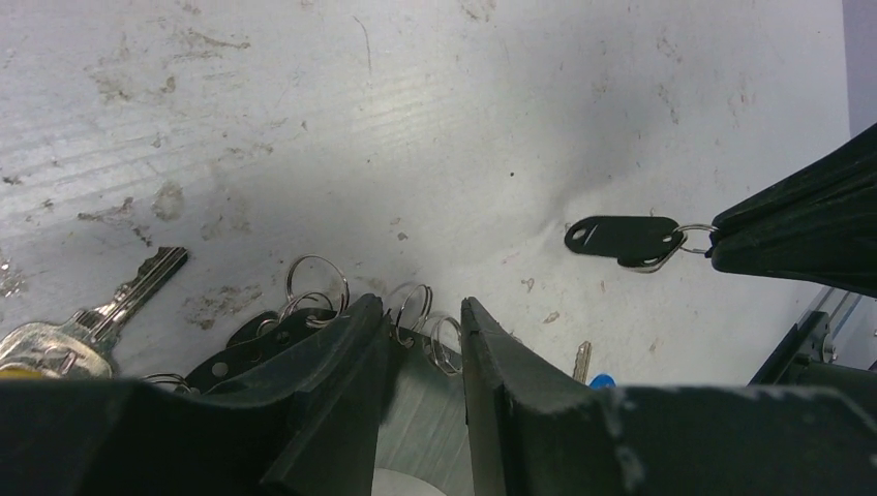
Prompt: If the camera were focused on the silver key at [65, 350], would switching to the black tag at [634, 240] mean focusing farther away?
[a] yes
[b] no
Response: a

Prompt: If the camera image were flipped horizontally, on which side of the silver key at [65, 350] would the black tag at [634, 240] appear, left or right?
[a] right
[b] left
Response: b

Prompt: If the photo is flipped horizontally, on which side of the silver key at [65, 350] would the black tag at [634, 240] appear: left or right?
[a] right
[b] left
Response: b

